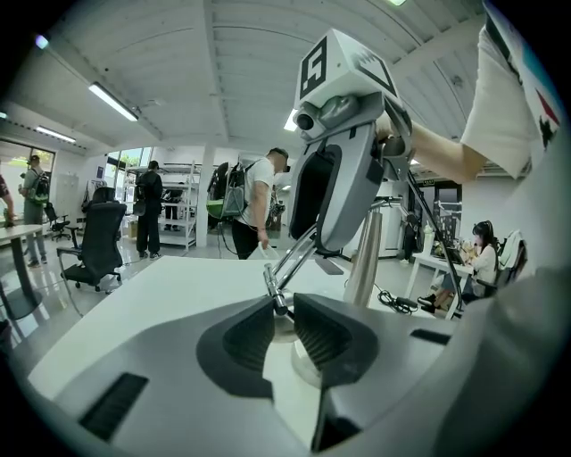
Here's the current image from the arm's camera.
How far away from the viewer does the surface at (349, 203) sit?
The surface at (349, 203) sits about 8.8cm away.

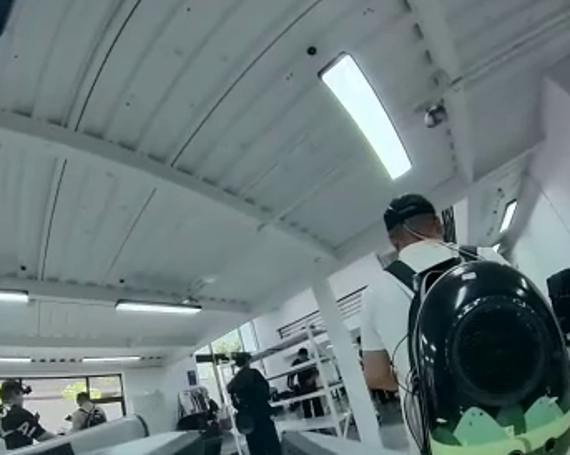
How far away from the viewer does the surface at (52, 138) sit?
The surface at (52, 138) sits about 130.1cm away.

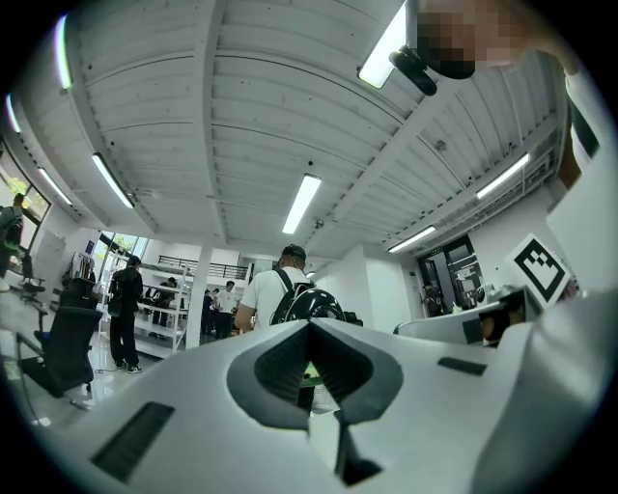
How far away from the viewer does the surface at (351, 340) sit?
The surface at (351, 340) sits about 6.9cm away.

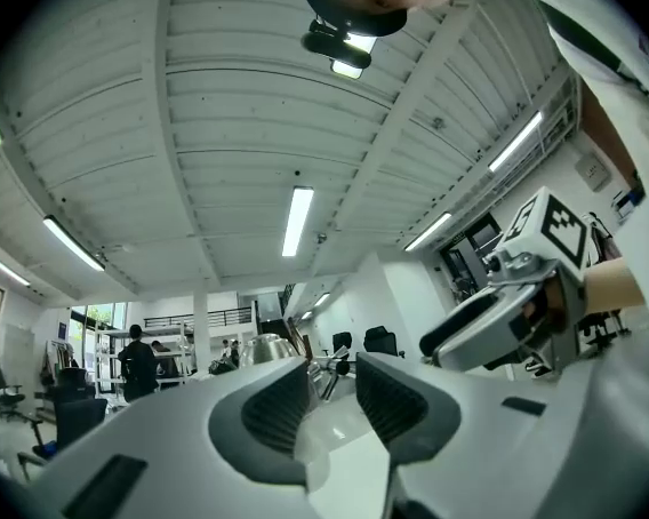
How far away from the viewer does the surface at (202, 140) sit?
The surface at (202, 140) sits about 126.3cm away.

